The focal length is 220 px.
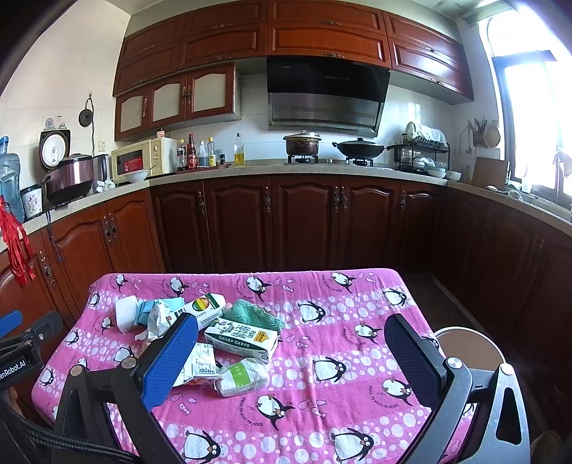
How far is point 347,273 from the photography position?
50.7 centimetres

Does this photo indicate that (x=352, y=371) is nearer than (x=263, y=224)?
Yes

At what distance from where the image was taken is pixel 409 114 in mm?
1483

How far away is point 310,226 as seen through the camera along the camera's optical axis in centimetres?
132.9

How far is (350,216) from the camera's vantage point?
1.31 metres

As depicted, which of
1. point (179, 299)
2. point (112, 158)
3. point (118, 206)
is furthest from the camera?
point (112, 158)

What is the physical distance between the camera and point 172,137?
1506mm

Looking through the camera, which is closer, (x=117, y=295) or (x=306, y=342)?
(x=306, y=342)

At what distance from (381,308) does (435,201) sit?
4.150ft

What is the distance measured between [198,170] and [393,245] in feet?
4.50

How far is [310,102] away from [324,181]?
29.95 inches

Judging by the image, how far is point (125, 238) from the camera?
984 mm

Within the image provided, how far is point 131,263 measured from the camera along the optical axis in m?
1.04

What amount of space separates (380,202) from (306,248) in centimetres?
55.4

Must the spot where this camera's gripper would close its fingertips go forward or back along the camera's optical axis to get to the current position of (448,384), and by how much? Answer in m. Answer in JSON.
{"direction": "back", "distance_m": 0.076}

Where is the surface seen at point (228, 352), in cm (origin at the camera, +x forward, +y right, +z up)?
(35.3, -10.5, -17.4)

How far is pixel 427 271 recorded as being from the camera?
1.48m

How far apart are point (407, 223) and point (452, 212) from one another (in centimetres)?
35.8

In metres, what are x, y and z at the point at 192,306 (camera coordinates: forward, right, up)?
(0.387, -0.183, -0.101)

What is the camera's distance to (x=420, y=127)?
4.478 ft

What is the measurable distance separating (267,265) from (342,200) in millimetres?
626

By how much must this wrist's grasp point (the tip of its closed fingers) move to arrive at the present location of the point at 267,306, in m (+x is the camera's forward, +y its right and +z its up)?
(0.334, -0.045, -0.078)

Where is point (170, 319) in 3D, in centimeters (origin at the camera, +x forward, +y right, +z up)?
(35.4, -21.8, -12.3)

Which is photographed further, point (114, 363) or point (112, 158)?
point (112, 158)

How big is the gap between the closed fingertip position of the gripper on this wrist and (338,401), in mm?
232

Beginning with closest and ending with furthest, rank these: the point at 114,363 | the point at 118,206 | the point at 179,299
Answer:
the point at 114,363, the point at 179,299, the point at 118,206

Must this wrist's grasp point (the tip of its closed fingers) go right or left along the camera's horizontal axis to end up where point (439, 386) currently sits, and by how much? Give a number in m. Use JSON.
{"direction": "right", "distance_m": 0.054}
